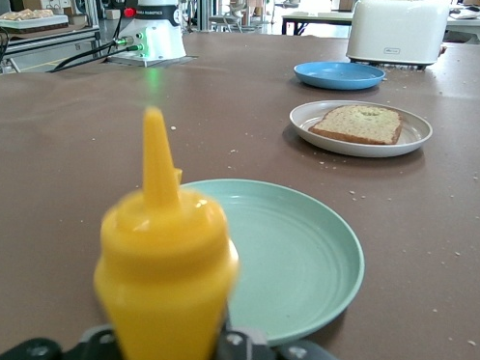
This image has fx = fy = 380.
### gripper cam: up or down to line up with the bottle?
Should be up.

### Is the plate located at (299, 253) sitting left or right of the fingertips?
Right, as far as I can tell.

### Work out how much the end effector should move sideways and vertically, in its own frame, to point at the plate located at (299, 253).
Move the gripper 0.091 meters right and 0.024 meters down.

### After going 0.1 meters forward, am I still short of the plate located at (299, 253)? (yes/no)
yes

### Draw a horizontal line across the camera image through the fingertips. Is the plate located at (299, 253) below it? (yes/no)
No.

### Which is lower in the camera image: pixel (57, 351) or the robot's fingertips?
Pixel (57, 351) is lower in the camera image.

